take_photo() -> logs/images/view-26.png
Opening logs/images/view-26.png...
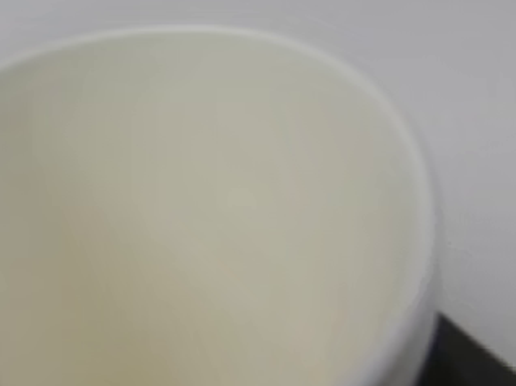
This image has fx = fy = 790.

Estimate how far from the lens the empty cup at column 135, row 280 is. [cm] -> 14.7cm.
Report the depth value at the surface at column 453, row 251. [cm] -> 20.9cm.
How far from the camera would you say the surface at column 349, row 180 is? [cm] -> 11.2cm.
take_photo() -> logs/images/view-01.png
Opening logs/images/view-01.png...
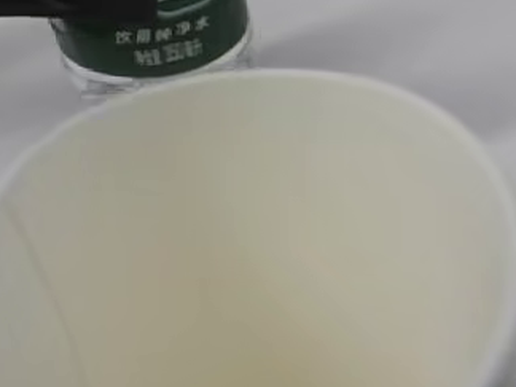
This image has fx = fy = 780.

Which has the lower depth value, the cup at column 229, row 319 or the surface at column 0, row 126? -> The cup at column 229, row 319.
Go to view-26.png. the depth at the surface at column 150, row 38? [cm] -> 12.0cm.
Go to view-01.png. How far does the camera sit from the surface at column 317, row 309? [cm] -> 13.6cm.
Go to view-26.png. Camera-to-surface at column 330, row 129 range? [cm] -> 11.2cm.
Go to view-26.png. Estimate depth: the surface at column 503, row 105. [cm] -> 25.6cm.
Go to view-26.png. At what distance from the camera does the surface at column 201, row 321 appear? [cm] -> 15.5cm.
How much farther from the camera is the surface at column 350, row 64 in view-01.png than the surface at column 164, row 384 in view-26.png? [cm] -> 18.2cm.
